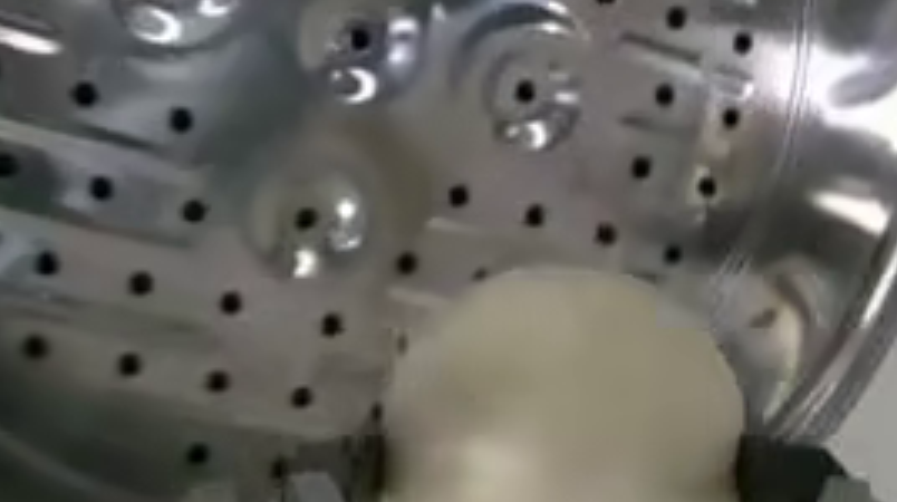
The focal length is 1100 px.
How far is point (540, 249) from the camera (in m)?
0.332
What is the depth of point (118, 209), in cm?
29.2
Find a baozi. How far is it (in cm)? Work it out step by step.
Location: (550, 416)
Endpoints: (383, 414), (744, 414)
Size in the image = 744 - 383 = 361 px
Actual size: about 7.6 cm
Distance = focal length * actual size / size in the image = 1100 * 7.6 / 361 = 23.2 cm
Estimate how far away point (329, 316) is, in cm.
32.2
